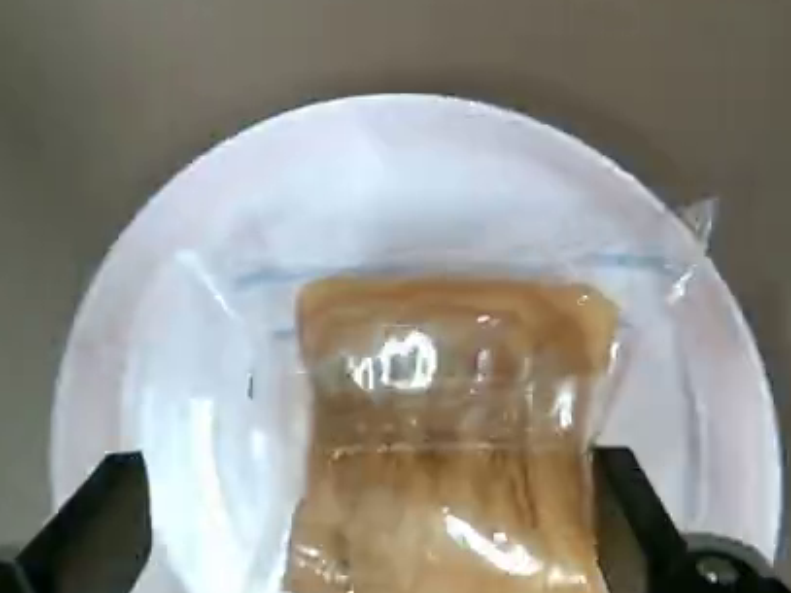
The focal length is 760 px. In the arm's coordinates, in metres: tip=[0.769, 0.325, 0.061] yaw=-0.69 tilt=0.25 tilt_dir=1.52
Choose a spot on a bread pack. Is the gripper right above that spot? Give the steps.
Bread pack: pixel (446, 450)
Going straight down, the gripper lands at: (393, 432)
Error right in the image ~ 0.012 m
Error up in the image ~ -0.004 m
Image right, in the arm's axes = (cos(yaw), sin(yaw)) = (cos(-0.69), sin(-0.69)) = (0.771, -0.637)
Image up, in the arm's axes = (-sin(yaw), cos(yaw)) = (0.637, 0.771)
Move = error right * image right + error up * image up = 0.012 * (0.771, -0.637) + (-0.004) * (0.637, 0.771) = (0.007, -0.011) m
Goal = tip + move = (0.769, 0.325) + (0.007, -0.011) = (0.776, 0.314) m
Length of the move = sqrt(0.007**2 + (-0.011)**2) = 0.013 m
Lined up (within 0.02 m)? 0.013 < 0.02, so yes
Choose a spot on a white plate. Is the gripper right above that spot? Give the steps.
White plate: pixel (164, 282)
Going straight down, the gripper lands at: (393, 432)
Error right in the image ~ -0.071 m
Error up in the image ~ 0.033 m
Image right, in the arm's axes = (cos(yaw), sin(yaw)) = (cos(-0.69), sin(-0.69)) = (0.771, -0.637)
Image up, in the arm's axes = (-sin(yaw), cos(yaw)) = (0.637, 0.771)
Move = error right * image right + error up * image up = -0.071 * (0.771, -0.637) + 0.033 * (0.637, 0.771) = (-0.034, 0.071) m
Goal = tip + move = (0.769, 0.325) + (-0.034, 0.071) = (0.735, 0.396) m
Length of the move = sqrt((-0.034)**2 + 0.071**2) = 0.079 m
Lined up (within 0.02 m)? 0.079 >= 0.02, so no
